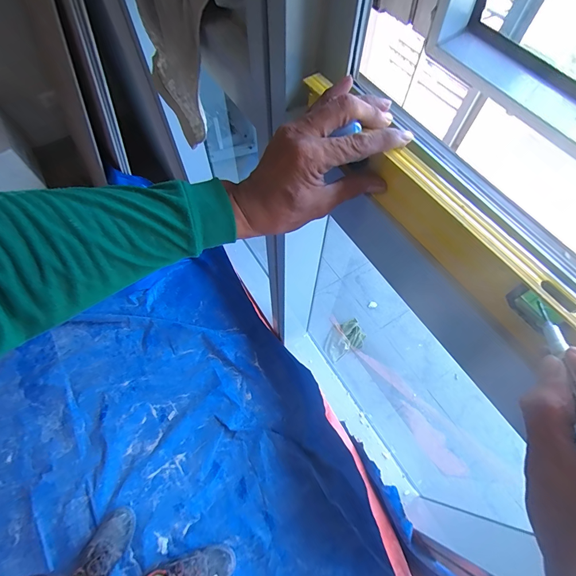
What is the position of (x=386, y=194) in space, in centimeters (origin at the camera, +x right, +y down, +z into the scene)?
(9.9, -9.3, 33.0)

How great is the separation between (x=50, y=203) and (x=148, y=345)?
3.925 ft

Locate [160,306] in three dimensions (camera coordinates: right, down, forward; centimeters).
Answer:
(-54.6, 8.0, 141.5)

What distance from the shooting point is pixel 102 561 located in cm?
97.3

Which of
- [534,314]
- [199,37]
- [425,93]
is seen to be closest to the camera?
[534,314]

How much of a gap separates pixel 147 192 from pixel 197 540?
1193mm

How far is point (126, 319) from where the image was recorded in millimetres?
1375

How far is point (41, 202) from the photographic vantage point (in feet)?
0.83

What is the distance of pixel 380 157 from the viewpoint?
1.068 ft

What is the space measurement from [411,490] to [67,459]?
3.874ft

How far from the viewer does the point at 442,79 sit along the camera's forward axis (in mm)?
1422

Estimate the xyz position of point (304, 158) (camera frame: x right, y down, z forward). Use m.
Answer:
(0.013, -0.107, 0.271)

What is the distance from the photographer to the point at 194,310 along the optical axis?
1.44 meters

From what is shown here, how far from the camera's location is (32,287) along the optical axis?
0.25m

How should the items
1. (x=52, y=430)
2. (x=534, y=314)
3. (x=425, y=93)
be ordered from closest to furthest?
(x=534, y=314) < (x=52, y=430) < (x=425, y=93)

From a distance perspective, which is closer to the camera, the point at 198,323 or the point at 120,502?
the point at 120,502

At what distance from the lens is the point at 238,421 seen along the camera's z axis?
48.05 inches

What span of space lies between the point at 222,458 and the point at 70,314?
1065 millimetres

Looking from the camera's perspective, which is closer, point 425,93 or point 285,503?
point 285,503

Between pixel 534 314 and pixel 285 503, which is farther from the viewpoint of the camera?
pixel 285 503

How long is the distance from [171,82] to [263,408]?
106.6cm

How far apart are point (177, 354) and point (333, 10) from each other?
1240mm

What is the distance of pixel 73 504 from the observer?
1101 millimetres
